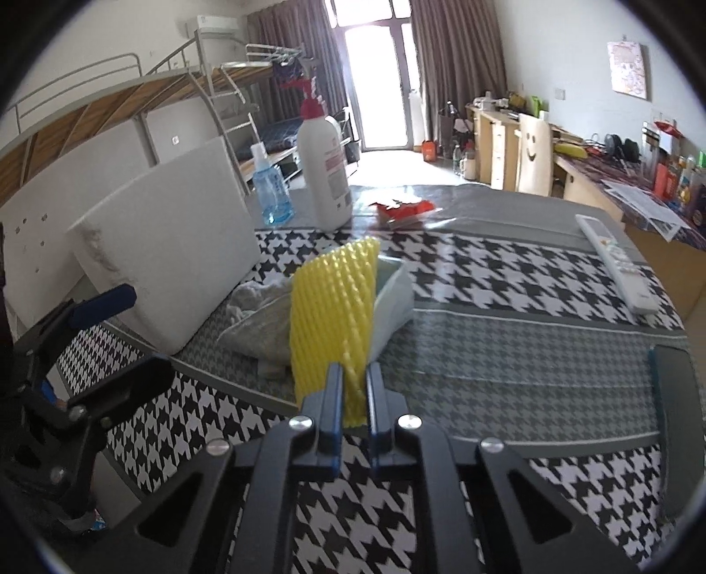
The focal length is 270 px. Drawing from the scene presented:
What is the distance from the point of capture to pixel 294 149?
2.662 meters

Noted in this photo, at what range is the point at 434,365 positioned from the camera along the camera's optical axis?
0.599ft

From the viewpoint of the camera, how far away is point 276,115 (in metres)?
3.227

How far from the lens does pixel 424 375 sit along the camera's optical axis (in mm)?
179

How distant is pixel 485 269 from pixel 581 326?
0.375 feet

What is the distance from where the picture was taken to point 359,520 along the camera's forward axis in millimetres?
115

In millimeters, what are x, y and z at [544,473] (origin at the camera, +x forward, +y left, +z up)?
(108, -116, -105)

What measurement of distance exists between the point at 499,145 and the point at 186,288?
188.1 cm

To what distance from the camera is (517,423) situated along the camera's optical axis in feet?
0.454

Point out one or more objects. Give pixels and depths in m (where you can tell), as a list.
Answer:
- yellow foam net sleeve [331,309]
- blue spray bottle [269,190]: 0.365 m

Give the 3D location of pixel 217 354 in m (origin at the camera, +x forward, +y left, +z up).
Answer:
(0.221, 0.124, -0.049)

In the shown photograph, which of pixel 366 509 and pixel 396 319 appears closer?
pixel 366 509

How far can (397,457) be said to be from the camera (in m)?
0.071

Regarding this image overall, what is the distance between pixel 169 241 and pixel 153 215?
0.030 metres

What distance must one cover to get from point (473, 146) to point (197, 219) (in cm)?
293.1

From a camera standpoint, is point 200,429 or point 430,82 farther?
point 430,82

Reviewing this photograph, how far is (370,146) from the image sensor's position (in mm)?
3483

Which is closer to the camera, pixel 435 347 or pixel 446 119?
pixel 435 347
